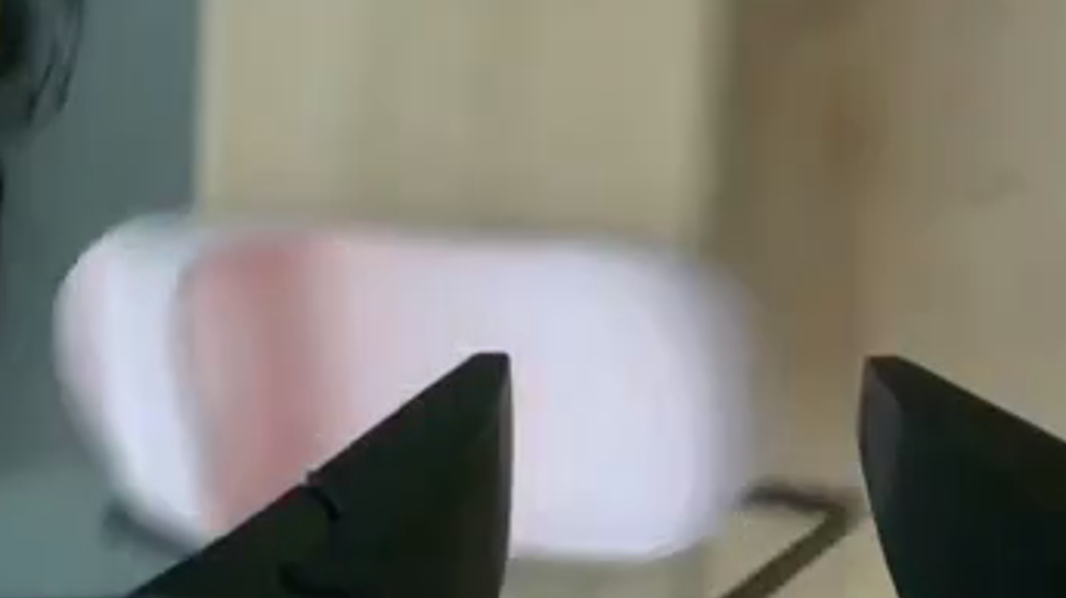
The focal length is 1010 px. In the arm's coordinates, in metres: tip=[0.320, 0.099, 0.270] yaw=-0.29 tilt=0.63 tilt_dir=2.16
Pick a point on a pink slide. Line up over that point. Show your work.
Pink slide: pixel (249, 336)
Spot straight below the gripper: (1029, 314)
Error right in the image ≈ -0.173 m
Error up in the image ≈ -0.001 m
Image right, in the arm's axes = (cos(yaw), sin(yaw)) = (cos(-0.29), sin(-0.29)) = (0.958, -0.286)
Image up, in the arm's axes = (-sin(yaw), cos(yaw)) = (0.286, 0.958)
Move = error right × image right + error up × image up = -0.173 × (0.958, -0.286) + (-0.001) × (0.286, 0.958) = (-0.166, 0.049) m
Target = tip + move = (0.320, 0.099) + (-0.166, 0.049) = (0.154, 0.148) m
Length of the move = √((-0.166)² + 0.049²) = 0.173 m
Lined up before the move (within 0.02 m)? 0.173 ≥ 0.02, so no
